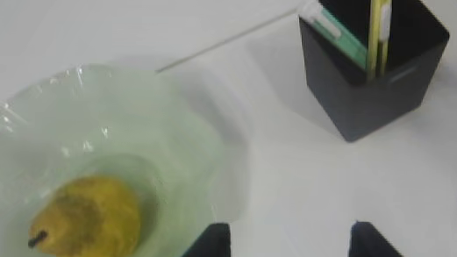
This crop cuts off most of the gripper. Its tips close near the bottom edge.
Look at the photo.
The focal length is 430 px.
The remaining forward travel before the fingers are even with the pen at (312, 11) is 20.5 cm.
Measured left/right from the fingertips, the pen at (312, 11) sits 1.8 cm to the right.
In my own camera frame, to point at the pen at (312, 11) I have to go up.
